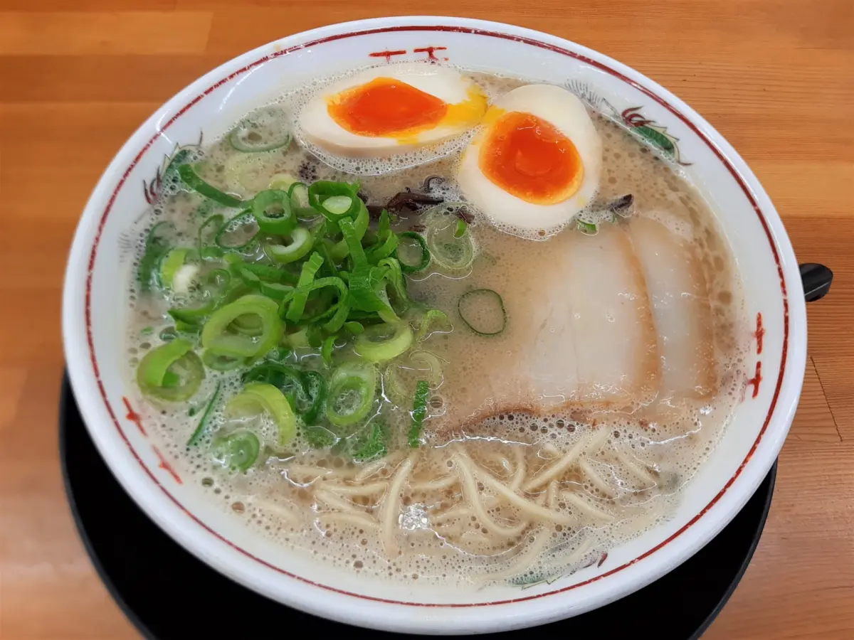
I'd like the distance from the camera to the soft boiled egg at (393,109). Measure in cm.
23.2 cm
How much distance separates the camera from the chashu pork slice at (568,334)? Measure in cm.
20.5 cm
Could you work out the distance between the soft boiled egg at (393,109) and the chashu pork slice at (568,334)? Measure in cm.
8.9 cm
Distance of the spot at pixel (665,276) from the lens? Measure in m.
0.216 m
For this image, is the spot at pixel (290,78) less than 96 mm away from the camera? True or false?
false
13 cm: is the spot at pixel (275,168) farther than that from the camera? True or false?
true
